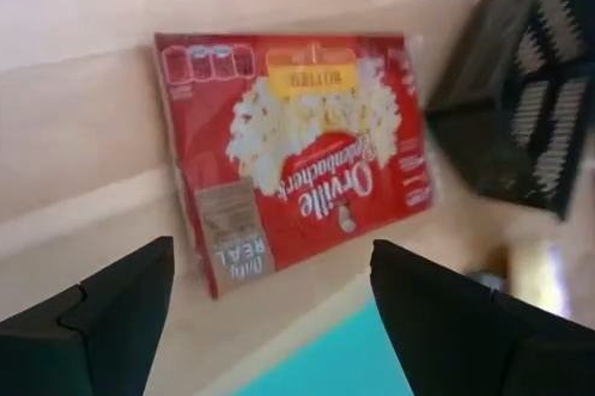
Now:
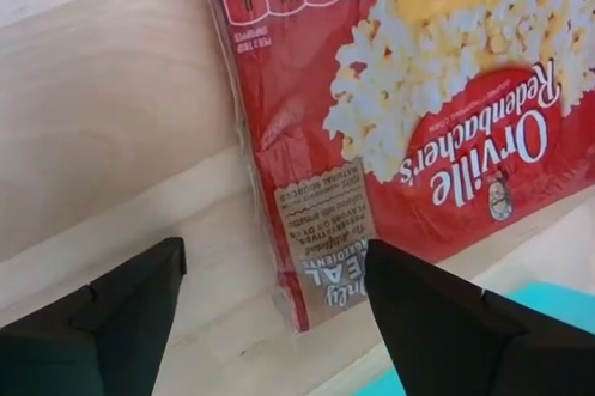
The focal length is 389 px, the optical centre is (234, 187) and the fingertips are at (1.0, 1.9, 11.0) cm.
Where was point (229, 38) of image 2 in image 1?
[167, 91]
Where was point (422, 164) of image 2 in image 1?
[292, 186]
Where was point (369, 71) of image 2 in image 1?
[253, 121]
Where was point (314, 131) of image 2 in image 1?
[219, 155]
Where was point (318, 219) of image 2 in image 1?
[223, 214]
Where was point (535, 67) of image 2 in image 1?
[358, 135]
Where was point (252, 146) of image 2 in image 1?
[179, 160]
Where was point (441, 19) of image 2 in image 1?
[296, 98]
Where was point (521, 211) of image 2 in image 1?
[362, 228]
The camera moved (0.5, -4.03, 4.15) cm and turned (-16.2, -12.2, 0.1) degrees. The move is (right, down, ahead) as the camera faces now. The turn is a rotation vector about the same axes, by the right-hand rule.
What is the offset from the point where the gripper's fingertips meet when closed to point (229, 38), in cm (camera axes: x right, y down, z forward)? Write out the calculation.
Match in image 1: (167, 91)
Lens distortion: small
Without the rotation = (167, 91) rotated by (16.2, 12.2, -0.1) degrees = (248, -36)
Disparity in y = -36 - 38 = -74 px
Pixels from centre = -36 - 187 = -223 px
Depth = (focal length * move down - pixels from centre * move ahead) / disparity = (389 * (-4.03) - (-223) * 4.15) / (-74) = (-1567.67 - (-925.45)) / (-74) = -642.22 / (-74) = 8.7 cm
Right of the camera = (x - centre x) * depth / focal length = (229 - 234) * 8.7 / 389 = -0.1 cm
Down from the camera = (y - centre y) * depth / focal length = (38 - 187) * 8.7 / 389 = -3.3 cm
From the fingertips = (right, down, depth) - fingertips = (-0.1, -3.3, 8.7) - (1.0, 1.9, 11.0) = (-1.1, -5.2, -2.3) cm
Would closing now pinch that exact spot? no
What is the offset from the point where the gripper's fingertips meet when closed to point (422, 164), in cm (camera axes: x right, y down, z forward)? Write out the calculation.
Match in image 1: (292, 186)
Lens distortion: small
Without the rotation = (292, 186) rotated by (16.2, 12.2, -0.1) degrees = (386, 69)
Disparity in y = 69 - 164 = -95 px
Pixels from centre = 69 - 187 = -118 px
Depth = (focal length * move down - pixels from centre * move ahead) / disparity = (389 * (-4.03) - (-118) * 4.15) / (-95) = (-1567.67 - (-489.7)) / (-95) = -1077.97 / (-95) = 11.3 cm
Right of the camera = (x - centre x) * depth / focal length = (422 - 234) * 11.3 / 389 = 5.5 cm
Down from the camera = (y - centre y) * depth / focal length = (164 - 187) * 11.3 / 389 = -0.7 cm
From the fingertips = (right, down, depth) - fingertips = (5.5, -0.7, 11.3) - (1.0, 1.9, 11.0) = (4.5, -2.6, 0.3) cm
Would closing now pinch that exact spot? no
